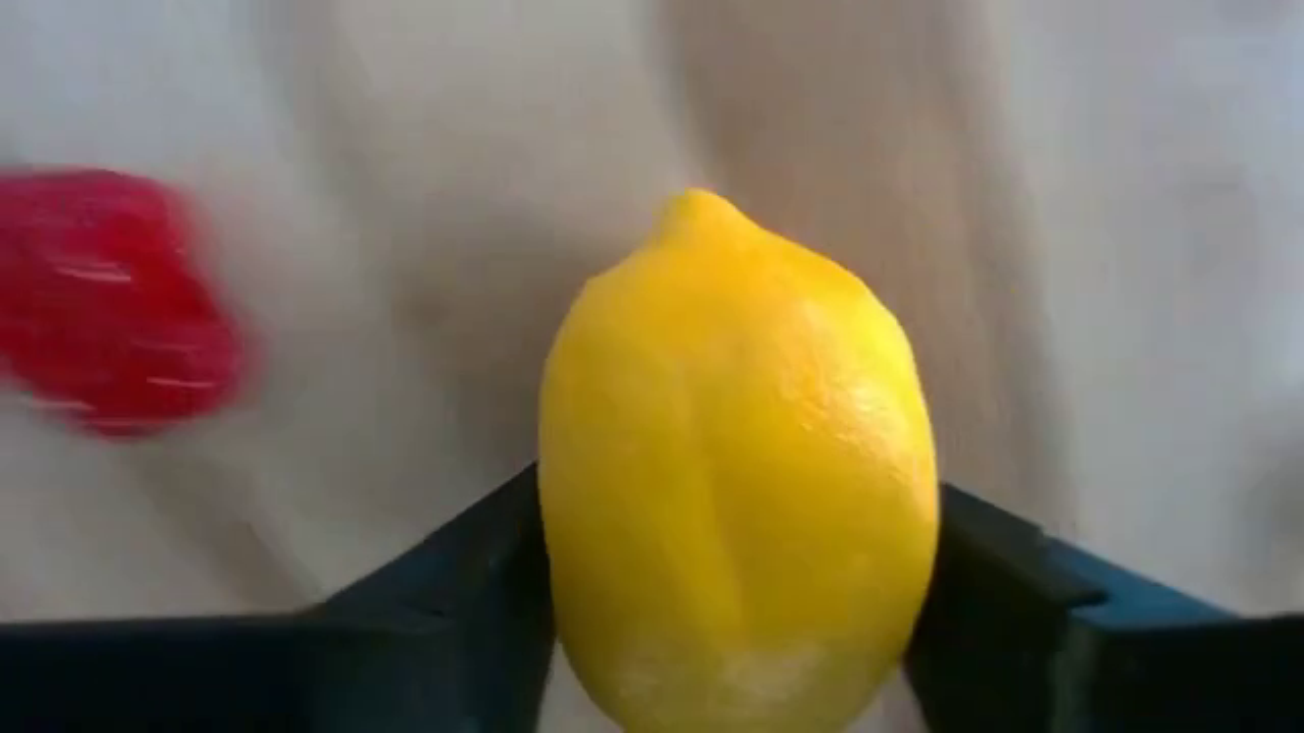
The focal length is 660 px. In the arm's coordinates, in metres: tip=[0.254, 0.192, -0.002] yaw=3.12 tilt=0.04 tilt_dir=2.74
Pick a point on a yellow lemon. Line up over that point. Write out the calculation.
Yellow lemon: at (738, 469)
Spot straight below the gripper: (728, 481)
Gap right in the image ≈ -0.003 m
Gap up in the image ≈ 0.022 m
Image right, in the arm's axes = (cos(yaw), sin(yaw)) = (cos(3.12), sin(3.12)) = (-1.000, 0.022)
Image up, in the arm's axes = (-sin(yaw), cos(yaw)) = (-0.022, -1.000)
Move = gap right × image right + gap up × image up = -0.003 × (-1.000, 0.022) + 0.022 × (-0.022, -1.000) = (0.003, -0.022) m
Goal = tip + move = (0.254, 0.192) + (0.003, -0.022) = (0.257, 0.170) m
Distance to move = √(0.003² + (-0.022)²) = 0.022 m
Lined up already (within 0.02 m)? 0.022 ≥ 0.02, so no
